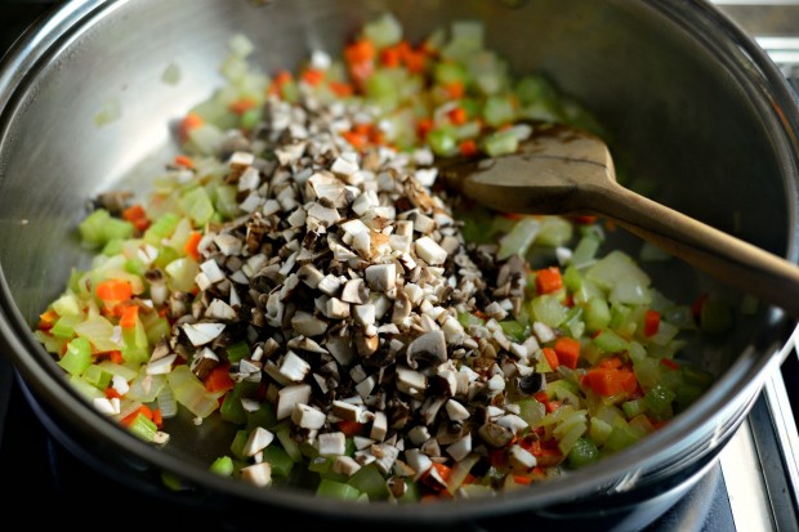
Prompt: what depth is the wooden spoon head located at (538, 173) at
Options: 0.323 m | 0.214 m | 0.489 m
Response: 0.489 m

